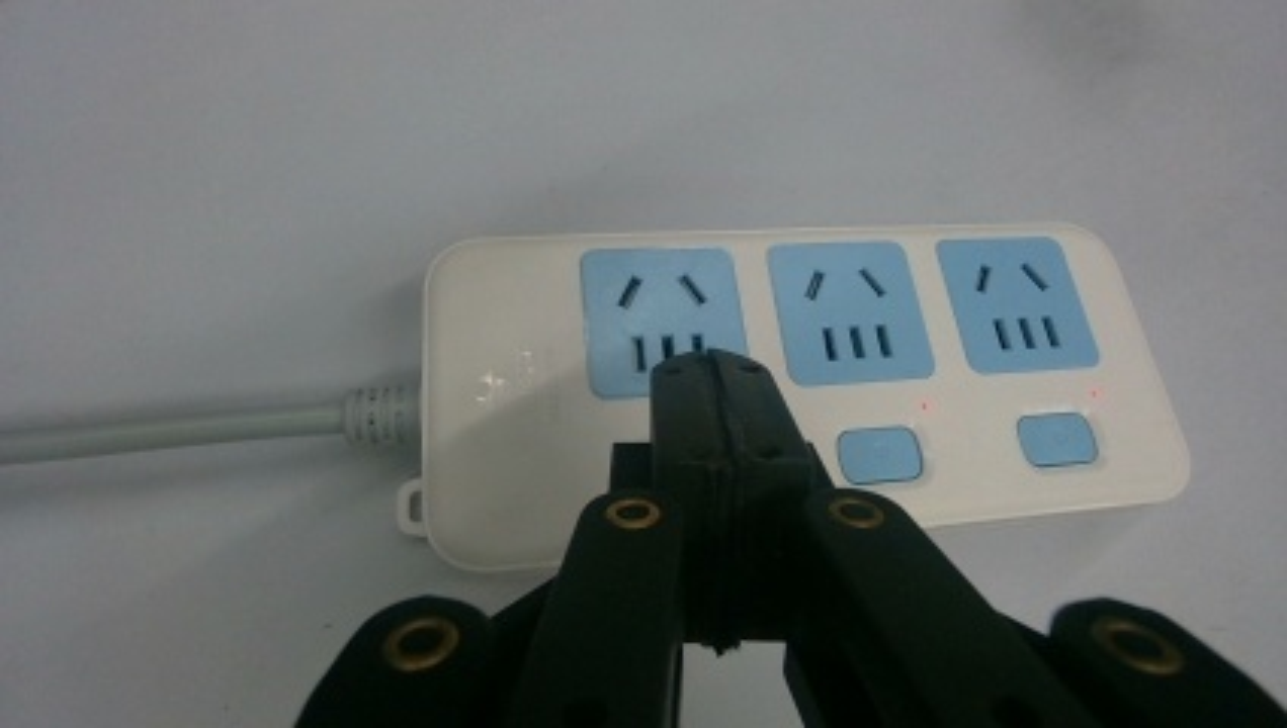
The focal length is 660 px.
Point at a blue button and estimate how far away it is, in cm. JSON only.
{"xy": [878, 447], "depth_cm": 13.8}
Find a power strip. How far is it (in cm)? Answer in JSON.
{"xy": [948, 341], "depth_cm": 14.8}
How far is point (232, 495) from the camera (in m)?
0.149
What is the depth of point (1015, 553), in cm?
16.7
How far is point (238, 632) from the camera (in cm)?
14.0
